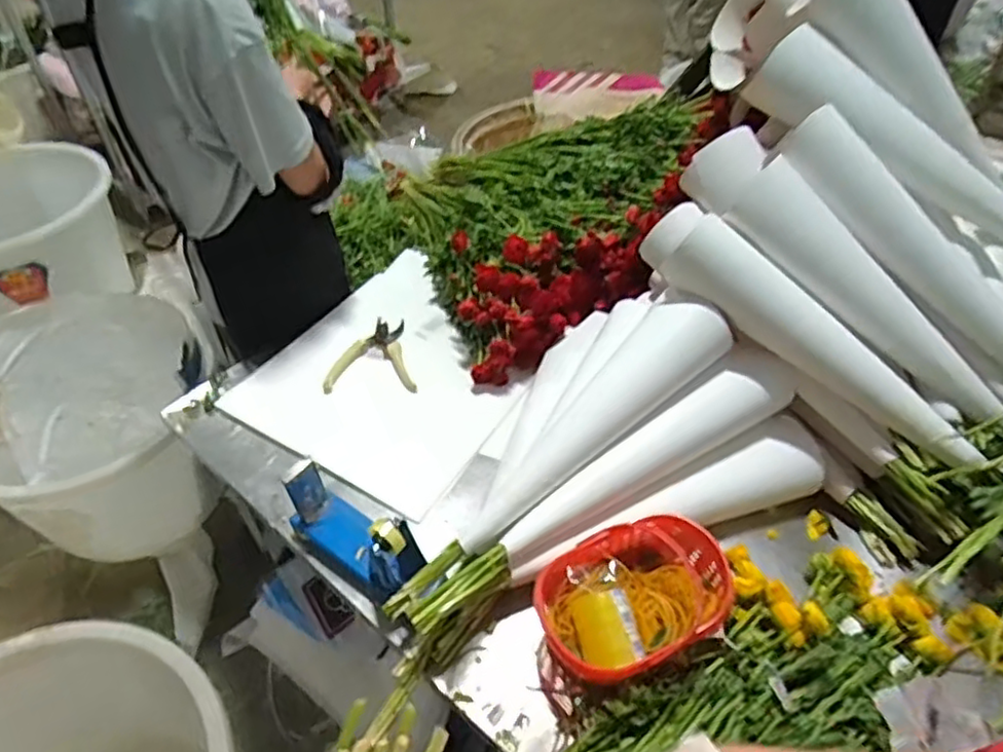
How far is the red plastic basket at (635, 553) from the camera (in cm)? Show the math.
Edges: (546, 644), (725, 555)
True span across the view ≈ 21.1 cm
Apparent span = √((725 − 546)² + (644 − 555)²) = 200 px
Focal length ≈ 680 px
Depth = focal length × true span ÷ apparent span = 680 × 21.1 ÷ 200 = 71.7 cm
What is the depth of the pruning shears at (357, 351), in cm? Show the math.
Edges: (322, 385), (417, 386)
True span across the view ≈ 14.7 cm
Apparent span = √((417 − 322)² + (386 − 385)²) = 95 px
Depth = focal length × true span ÷ apparent span = 680 × 14.7 ÷ 95 = 105.2 cm
